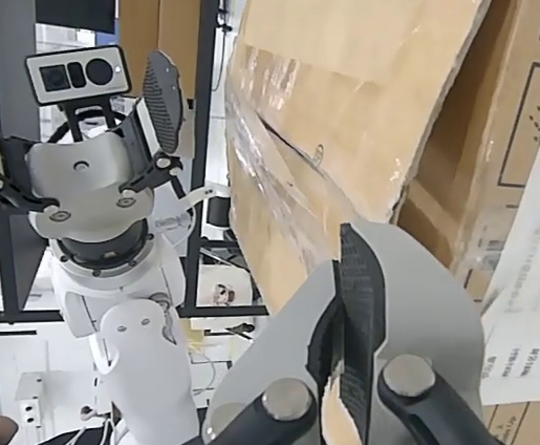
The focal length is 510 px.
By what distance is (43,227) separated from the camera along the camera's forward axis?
33.7 centimetres

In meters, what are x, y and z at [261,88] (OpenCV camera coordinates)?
(-0.007, -0.076, 0.306)

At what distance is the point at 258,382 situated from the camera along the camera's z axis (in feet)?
0.29

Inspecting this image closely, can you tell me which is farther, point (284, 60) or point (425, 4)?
point (284, 60)

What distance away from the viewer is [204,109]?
89.7 cm

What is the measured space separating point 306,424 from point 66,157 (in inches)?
11.18

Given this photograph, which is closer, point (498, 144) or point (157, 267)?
point (498, 144)

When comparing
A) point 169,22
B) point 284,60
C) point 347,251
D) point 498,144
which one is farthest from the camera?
point 169,22

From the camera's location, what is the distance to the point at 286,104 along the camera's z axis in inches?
10.04

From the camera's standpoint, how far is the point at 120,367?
0.47 metres

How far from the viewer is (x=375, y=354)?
83mm

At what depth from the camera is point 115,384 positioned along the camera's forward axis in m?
0.48

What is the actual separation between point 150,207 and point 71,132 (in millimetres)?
91

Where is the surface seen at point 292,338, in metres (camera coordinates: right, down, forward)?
(0.004, 0.023, 0.097)

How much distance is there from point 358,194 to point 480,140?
0.155 ft

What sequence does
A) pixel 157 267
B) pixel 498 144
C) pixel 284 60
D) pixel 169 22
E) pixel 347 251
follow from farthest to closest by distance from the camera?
1. pixel 169 22
2. pixel 157 267
3. pixel 284 60
4. pixel 498 144
5. pixel 347 251

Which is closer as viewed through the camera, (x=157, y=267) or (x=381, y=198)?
(x=381, y=198)

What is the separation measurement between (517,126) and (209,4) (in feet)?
2.59

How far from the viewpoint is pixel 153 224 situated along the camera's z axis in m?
0.41

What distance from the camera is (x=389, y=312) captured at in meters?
0.09

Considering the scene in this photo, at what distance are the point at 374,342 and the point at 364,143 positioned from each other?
0.305 ft

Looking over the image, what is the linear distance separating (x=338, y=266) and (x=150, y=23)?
32.50 inches

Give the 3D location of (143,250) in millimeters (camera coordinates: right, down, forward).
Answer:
(-96, 25, 403)
